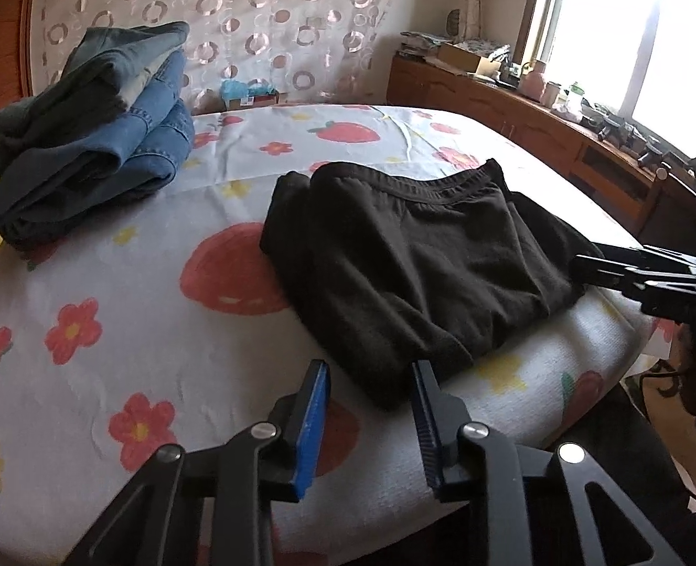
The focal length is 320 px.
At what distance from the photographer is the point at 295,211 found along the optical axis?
0.173m

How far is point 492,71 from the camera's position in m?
1.418

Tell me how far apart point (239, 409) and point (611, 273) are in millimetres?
225

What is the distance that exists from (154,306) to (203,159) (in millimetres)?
179

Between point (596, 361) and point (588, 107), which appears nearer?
point (596, 361)

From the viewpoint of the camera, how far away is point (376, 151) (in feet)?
1.020

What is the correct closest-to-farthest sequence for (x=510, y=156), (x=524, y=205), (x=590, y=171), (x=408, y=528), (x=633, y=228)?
(x=408, y=528), (x=524, y=205), (x=510, y=156), (x=633, y=228), (x=590, y=171)

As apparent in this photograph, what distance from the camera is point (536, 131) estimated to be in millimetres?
1150

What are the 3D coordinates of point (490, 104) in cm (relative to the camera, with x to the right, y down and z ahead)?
(70.3, -91.1, 133.3)

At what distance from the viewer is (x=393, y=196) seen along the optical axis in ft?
0.627

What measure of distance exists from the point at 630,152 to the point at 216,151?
5.225 ft

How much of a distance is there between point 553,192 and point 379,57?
2.061 metres

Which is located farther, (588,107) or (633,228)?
(588,107)

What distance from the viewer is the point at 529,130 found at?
1.185 meters

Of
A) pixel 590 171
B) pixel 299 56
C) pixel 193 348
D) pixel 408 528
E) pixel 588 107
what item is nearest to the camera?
pixel 408 528

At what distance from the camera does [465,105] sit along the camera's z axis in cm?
147.5

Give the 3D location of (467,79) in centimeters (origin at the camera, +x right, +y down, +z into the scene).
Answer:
(62.1, -110.6, 139.8)

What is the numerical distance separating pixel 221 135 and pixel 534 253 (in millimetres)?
328

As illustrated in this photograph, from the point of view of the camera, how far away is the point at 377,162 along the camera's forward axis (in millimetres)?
289

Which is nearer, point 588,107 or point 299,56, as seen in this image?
point 588,107

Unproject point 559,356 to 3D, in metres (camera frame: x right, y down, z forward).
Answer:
(0.116, 0.041, 0.147)

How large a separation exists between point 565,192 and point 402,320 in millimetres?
343

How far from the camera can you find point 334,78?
5.867ft
